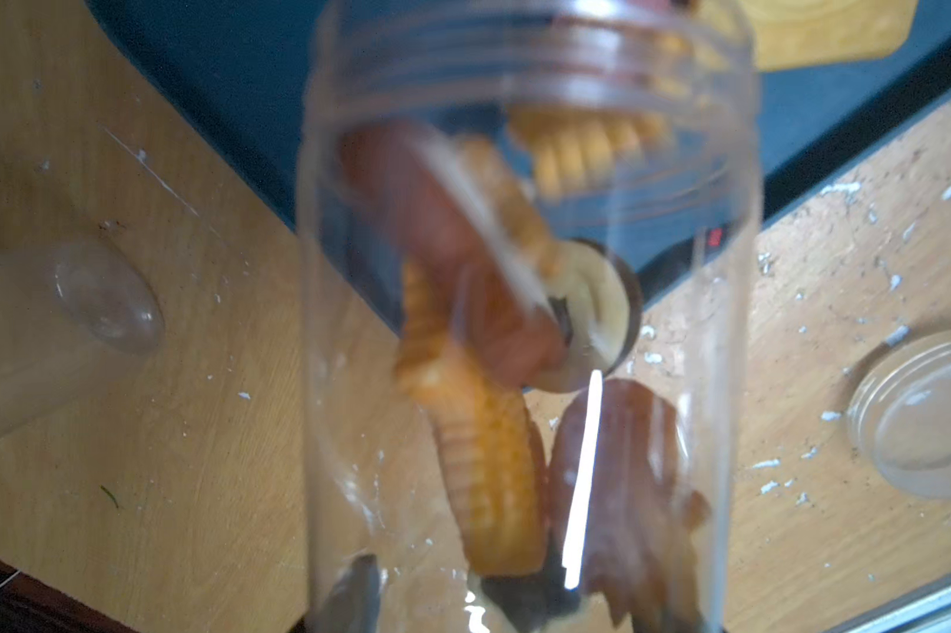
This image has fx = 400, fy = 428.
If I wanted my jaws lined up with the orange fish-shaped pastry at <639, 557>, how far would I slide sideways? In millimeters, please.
right by 24 mm
